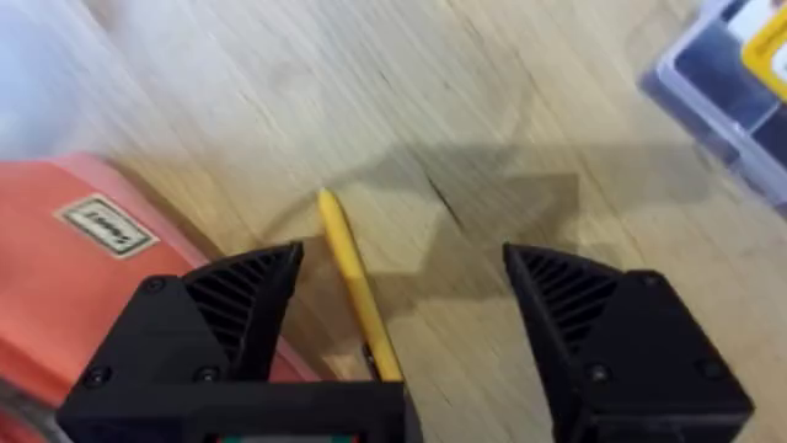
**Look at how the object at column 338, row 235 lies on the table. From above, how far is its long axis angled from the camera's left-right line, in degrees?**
Roughly 70°.

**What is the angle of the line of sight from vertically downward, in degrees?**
Roughly 8°.

